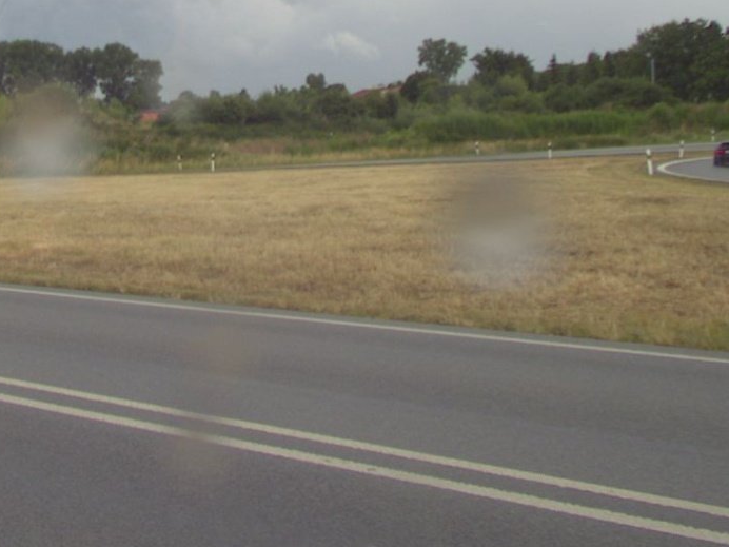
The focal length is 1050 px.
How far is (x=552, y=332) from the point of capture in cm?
979

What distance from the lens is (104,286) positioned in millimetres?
12541

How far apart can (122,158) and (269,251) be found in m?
63.3

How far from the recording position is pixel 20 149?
7472 centimetres

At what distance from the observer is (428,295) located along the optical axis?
12731mm

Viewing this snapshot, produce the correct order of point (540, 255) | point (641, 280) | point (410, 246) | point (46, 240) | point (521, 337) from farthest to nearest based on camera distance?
point (46, 240) > point (410, 246) > point (540, 255) > point (641, 280) > point (521, 337)

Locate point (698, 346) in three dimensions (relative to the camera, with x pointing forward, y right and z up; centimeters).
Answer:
(923, 255, -52)

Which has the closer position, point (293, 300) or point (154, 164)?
point (293, 300)

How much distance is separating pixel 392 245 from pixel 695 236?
4848mm

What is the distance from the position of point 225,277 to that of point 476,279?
10.8 feet

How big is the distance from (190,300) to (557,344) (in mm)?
4298

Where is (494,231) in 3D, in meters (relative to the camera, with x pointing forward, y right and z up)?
(20.38, 2.28, 0.78)

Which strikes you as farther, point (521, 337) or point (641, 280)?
point (641, 280)

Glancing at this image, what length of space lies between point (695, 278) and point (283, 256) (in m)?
5.62

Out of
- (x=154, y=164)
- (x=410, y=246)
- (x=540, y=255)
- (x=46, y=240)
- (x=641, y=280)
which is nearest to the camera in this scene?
(x=641, y=280)

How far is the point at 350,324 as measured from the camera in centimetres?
1006

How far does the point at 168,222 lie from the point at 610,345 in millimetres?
16494

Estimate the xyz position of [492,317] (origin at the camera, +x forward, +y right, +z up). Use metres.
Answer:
(10.86, 1.18, -0.40)

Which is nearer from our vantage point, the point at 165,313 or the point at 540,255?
the point at 165,313

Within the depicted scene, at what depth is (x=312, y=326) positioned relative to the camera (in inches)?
385

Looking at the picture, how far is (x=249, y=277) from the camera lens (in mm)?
14218

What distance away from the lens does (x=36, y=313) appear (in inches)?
408

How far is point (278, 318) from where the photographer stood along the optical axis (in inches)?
395
